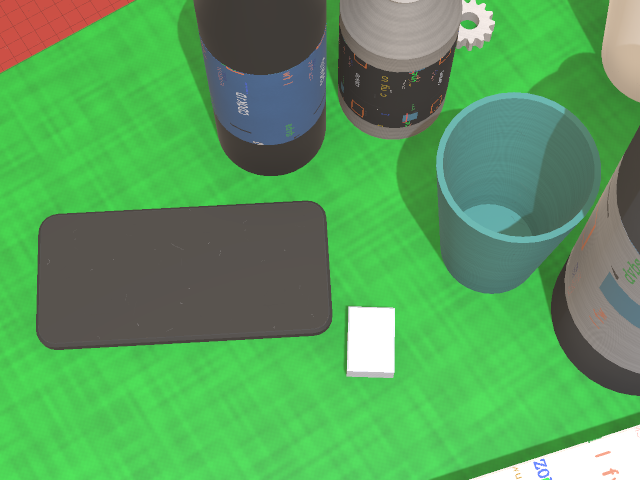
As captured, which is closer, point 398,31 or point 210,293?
point 398,31

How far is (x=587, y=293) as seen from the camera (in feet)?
1.870

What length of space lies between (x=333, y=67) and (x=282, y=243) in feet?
0.368

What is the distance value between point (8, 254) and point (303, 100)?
0.182m

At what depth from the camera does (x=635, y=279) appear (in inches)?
20.13

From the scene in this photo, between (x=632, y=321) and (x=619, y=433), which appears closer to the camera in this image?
(x=632, y=321)

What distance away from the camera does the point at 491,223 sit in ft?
2.168

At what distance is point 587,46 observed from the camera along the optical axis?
27.68 inches

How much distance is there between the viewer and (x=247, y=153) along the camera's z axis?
653 millimetres

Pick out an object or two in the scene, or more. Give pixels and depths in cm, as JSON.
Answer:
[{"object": "block", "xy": [371, 342], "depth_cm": 62.9}, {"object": "gear", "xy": [481, 23], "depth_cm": 69.9}]

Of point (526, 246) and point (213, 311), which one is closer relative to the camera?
point (526, 246)

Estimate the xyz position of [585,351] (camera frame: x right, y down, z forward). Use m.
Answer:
(0.130, 0.055, 0.612)

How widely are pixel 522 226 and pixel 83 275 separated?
232mm

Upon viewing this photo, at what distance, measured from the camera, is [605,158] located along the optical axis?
67.9 centimetres

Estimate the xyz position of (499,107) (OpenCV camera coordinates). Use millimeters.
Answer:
(84, -62, 580)

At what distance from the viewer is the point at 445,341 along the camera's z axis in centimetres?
64.2

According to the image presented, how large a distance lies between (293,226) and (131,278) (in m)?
0.089

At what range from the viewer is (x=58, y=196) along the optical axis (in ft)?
2.203
